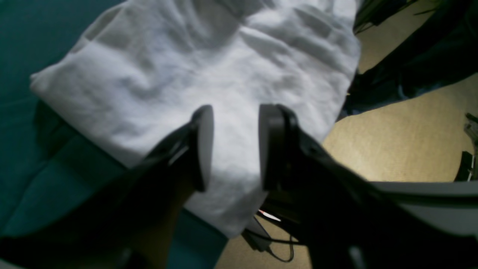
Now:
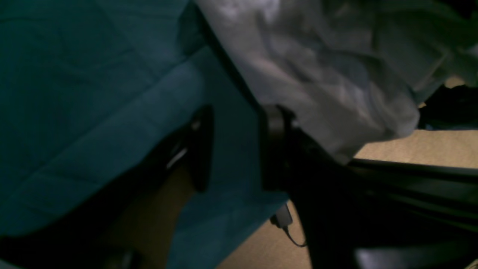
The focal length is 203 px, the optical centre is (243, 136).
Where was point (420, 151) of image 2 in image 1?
[358, 133]
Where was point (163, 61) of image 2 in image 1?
[23, 173]
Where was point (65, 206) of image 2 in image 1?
out of view
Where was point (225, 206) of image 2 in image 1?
out of view
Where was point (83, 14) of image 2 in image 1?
out of view
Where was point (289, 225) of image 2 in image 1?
[270, 246]
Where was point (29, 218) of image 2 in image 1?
out of view
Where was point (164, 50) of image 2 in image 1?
[22, 160]
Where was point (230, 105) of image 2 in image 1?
hidden
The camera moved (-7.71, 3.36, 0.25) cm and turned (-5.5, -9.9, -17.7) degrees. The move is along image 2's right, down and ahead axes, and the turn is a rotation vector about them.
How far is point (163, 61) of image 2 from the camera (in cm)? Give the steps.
In image 1: (23, 173)
Lens distortion: too large to triangulate
Estimated depth ≈ 19.8 cm
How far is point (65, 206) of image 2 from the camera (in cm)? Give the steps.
In image 1: out of view, so can't triangulate
Estimated depth ≈ 18.4 cm
